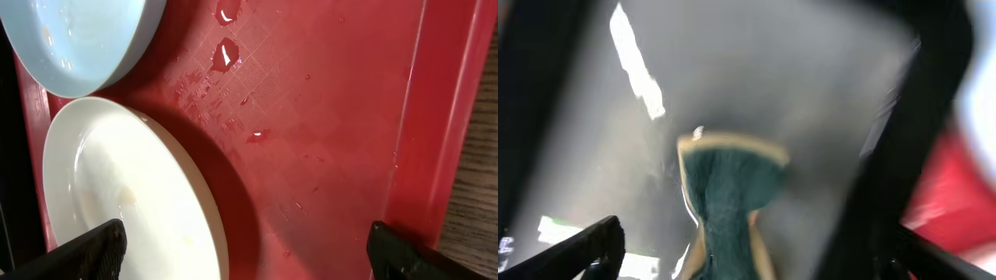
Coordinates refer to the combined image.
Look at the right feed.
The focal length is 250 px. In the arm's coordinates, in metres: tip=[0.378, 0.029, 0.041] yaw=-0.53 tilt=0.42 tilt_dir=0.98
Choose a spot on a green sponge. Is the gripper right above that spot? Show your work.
Green sponge: at (727, 194)
Going straight down, the gripper lands at: (744, 216)
Offset right in the picture ≈ -0.007 m
Offset up in the picture ≈ 0.010 m
Picture right, in the arm's axes = (cos(yaw), sin(yaw)) = (cos(-0.53), sin(-0.53)) = (0.863, -0.506)
Picture up, in the arm's axes = (-sin(yaw), cos(yaw)) = (0.506, 0.863)
Move = offset right · picture right + offset up · picture up = -0.007 · (0.863, -0.506) + 0.010 · (0.506, 0.863) = (-0.001, 0.012) m
Target = tip + move = (0.378, 0.029) + (-0.001, 0.012) = (0.377, 0.041) m
Length of the move = √((-0.001)² + 0.012²) = 0.012 m
Lined up (within 0.02 m)? 0.012 < 0.02, so yes
